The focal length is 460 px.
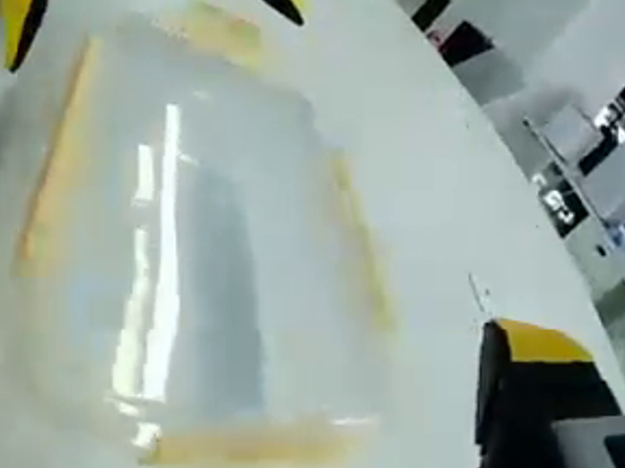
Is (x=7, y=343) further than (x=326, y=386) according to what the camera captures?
No

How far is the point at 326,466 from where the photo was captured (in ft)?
0.752

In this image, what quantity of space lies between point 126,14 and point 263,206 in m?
0.211

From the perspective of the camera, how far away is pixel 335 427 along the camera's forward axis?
9.80 inches

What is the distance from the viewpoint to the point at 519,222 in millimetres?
811

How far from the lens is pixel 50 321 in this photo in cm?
17.1

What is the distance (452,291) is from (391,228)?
94mm

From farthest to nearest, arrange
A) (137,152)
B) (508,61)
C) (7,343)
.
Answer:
(508,61), (137,152), (7,343)

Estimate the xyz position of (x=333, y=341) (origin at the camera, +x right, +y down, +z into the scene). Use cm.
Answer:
(1.5, 6.9, 28.9)

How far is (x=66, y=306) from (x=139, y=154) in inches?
4.62

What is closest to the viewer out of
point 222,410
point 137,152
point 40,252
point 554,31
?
point 40,252

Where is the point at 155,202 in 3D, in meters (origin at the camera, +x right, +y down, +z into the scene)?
(-0.089, -0.017, 0.251)

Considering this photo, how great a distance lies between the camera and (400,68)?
900 mm

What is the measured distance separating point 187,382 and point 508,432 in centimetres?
16.2

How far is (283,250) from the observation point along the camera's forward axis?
0.307 metres

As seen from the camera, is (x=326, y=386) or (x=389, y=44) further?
(x=389, y=44)

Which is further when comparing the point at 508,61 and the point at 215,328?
the point at 508,61

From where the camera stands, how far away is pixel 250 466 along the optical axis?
0.200 metres

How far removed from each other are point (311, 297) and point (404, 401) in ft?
0.333

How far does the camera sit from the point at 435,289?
0.423 metres

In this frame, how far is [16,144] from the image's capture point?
0.199 meters

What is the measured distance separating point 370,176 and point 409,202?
0.202 ft

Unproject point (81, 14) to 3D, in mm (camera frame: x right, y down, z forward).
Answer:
(-180, -171, 297)
